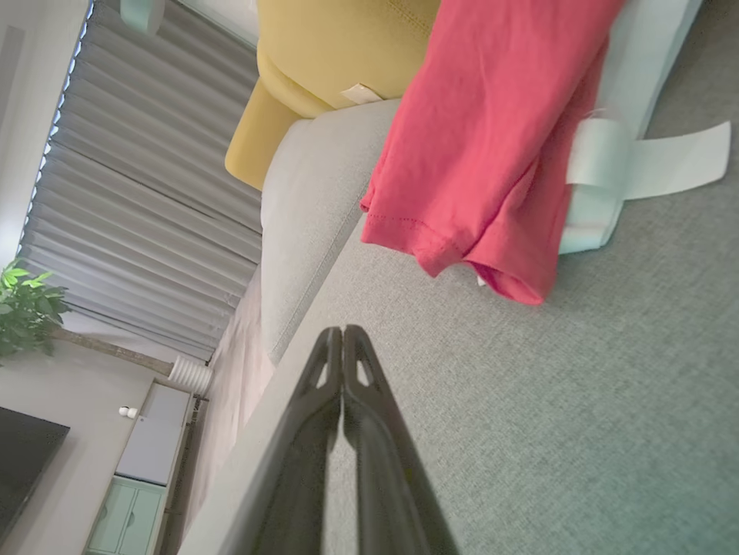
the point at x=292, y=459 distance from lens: 6.2 centimetres.
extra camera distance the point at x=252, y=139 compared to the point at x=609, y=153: 255.5 centimetres.
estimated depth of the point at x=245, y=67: 333.4 centimetres.
